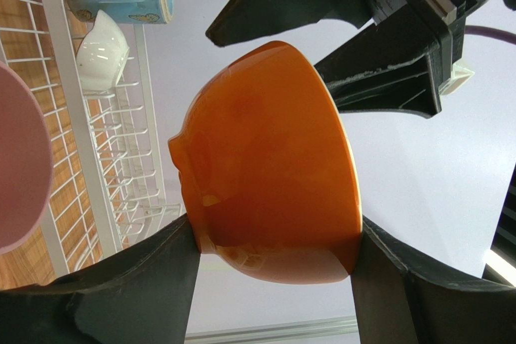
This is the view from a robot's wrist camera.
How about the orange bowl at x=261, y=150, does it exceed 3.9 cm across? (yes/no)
yes

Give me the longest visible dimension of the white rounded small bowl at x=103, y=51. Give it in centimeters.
The real-world length of the white rounded small bowl at x=103, y=51 comes to approximately 8.4 cm.

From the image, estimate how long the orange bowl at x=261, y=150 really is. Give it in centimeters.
The physical length of the orange bowl at x=261, y=150 comes to roughly 9.1 cm.

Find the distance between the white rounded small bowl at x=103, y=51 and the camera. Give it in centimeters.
The camera depth at the white rounded small bowl at x=103, y=51 is 35.1 cm.

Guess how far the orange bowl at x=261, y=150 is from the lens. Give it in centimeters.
The distance between the lens and the orange bowl at x=261, y=150 is 11.0 cm.

